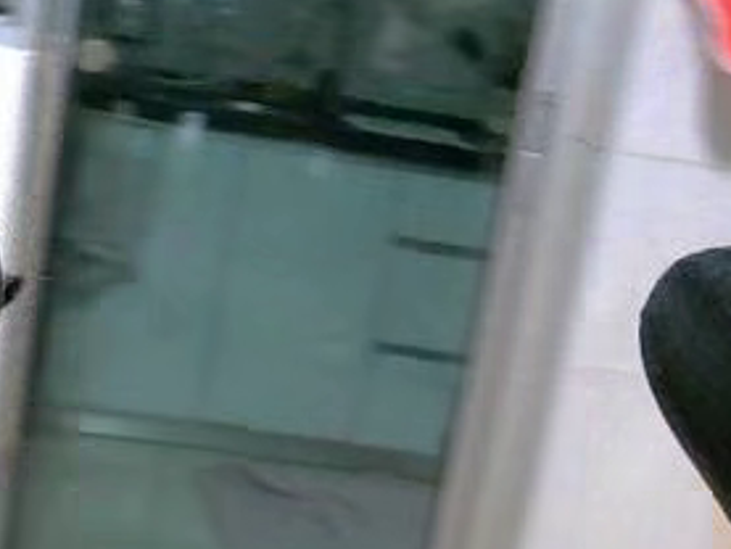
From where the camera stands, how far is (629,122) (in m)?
1.081

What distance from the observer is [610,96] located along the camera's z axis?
1.094 m

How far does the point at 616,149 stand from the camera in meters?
1.096

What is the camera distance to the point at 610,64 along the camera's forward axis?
109.6cm

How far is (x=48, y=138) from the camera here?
1177mm

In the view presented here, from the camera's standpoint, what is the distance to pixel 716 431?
0.095 m
